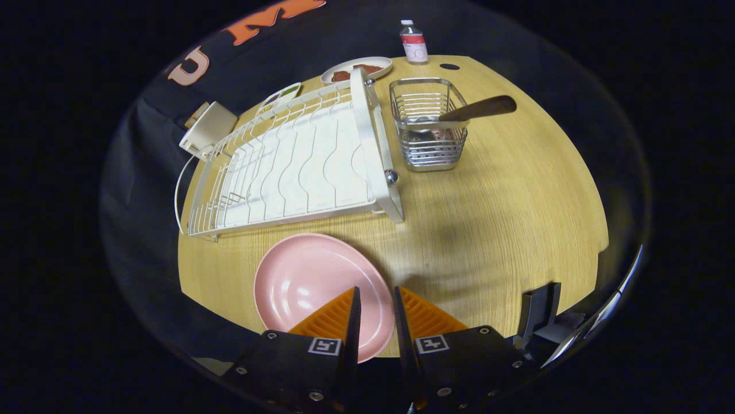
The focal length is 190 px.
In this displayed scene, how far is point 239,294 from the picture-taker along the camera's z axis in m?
0.239

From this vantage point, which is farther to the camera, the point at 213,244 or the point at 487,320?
the point at 213,244

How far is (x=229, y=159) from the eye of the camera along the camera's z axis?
36.0 cm

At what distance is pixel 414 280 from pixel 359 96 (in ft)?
0.655

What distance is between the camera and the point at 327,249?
0.207 meters

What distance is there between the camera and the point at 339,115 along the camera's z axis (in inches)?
11.60

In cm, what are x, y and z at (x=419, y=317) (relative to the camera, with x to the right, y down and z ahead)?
(2.8, 7.0, 9.4)

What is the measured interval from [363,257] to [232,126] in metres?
0.681

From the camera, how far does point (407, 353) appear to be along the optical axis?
0.205 feet

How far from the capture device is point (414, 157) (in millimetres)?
187

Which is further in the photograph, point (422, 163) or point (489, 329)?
point (422, 163)

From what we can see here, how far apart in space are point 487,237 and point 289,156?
32.9 centimetres

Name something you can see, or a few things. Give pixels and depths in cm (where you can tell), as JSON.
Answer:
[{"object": "spoon", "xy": [476, 107], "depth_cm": 8.8}, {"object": "desk", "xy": [517, 201], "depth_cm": 17.6}, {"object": "basket", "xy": [428, 123], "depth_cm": 12.7}, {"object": "bottle", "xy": [413, 41]}, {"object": "rack", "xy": [293, 161], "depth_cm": 28.7}, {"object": "plate", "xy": [310, 282], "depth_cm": 20.6}]

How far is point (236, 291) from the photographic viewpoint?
9.52 inches

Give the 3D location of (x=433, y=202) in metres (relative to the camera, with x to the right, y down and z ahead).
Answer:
(0.068, -0.016, 0.204)

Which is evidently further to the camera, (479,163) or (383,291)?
(479,163)

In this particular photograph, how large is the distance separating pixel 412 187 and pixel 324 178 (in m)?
0.126

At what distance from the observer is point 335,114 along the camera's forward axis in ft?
0.977
